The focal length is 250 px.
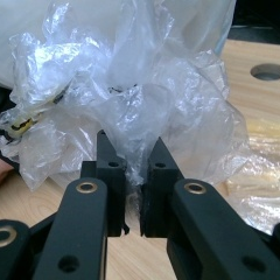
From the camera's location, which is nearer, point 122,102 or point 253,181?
point 122,102

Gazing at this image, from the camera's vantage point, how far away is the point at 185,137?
0.112 meters

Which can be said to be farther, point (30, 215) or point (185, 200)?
point (30, 215)

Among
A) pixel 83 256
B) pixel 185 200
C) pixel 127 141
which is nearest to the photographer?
pixel 83 256

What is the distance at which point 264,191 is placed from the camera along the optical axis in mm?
276

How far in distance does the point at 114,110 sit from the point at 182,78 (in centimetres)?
3.6

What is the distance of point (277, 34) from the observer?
1731mm

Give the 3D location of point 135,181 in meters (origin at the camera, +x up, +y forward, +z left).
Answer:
(-0.014, 0.089, 0.002)

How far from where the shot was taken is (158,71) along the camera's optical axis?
114 mm

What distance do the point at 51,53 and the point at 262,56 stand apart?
43.3 centimetres

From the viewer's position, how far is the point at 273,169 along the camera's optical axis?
0.289m

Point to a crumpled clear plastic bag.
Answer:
(120, 99)

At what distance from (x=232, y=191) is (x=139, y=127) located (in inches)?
8.70

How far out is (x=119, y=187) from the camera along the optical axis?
0.267 ft

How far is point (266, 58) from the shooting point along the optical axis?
0.451 meters

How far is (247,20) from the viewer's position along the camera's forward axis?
1.881m

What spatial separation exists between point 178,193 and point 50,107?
7.2 cm

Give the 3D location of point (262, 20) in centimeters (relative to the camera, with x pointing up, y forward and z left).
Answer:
(76.0, 172.3, -77.1)
